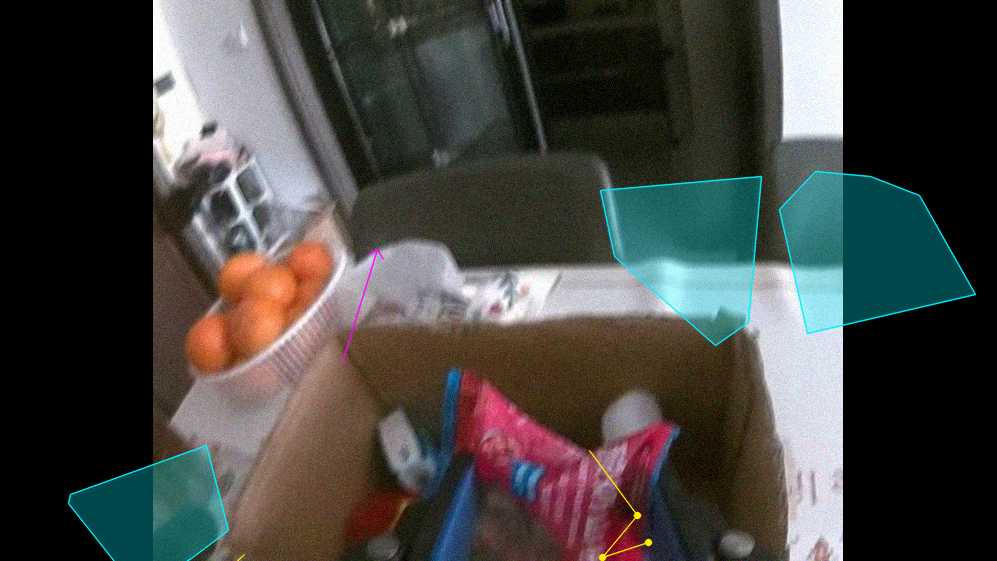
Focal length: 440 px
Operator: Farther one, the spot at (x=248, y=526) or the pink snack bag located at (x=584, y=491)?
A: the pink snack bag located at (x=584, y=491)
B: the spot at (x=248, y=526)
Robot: B: the spot at (x=248, y=526)
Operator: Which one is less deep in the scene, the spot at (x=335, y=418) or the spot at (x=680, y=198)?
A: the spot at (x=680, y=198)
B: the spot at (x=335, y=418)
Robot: B: the spot at (x=335, y=418)
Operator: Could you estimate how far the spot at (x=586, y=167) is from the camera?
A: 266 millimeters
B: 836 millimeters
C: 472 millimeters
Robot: C: 472 millimeters
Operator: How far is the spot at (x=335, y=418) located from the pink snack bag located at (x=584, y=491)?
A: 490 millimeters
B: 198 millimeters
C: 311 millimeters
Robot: B: 198 millimeters
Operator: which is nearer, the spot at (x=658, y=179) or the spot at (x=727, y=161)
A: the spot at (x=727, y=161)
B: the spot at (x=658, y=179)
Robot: A: the spot at (x=727, y=161)
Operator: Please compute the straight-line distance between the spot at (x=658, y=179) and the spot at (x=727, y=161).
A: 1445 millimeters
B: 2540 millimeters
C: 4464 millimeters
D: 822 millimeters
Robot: D: 822 millimeters
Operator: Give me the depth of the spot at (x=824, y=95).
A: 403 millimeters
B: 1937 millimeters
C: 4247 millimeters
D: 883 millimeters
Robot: D: 883 millimeters
